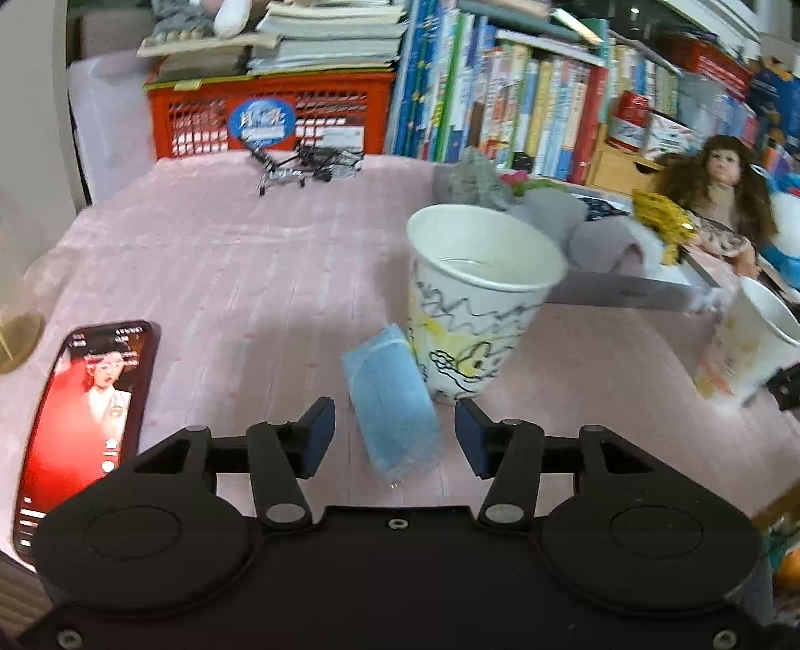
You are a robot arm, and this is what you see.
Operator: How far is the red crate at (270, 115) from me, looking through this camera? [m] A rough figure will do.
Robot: Close to 0.47 metres.
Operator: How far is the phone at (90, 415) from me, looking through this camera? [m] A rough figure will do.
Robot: Close to 0.15 metres.
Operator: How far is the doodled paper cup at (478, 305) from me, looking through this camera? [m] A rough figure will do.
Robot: Close to 0.15 metres.
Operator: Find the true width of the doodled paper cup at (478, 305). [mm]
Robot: Probably around 64 millimetres.
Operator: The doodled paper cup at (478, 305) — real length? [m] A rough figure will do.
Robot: close to 0.10 metres
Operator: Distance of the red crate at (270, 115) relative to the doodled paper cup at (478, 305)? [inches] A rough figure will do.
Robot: Around 19 inches, point to point.
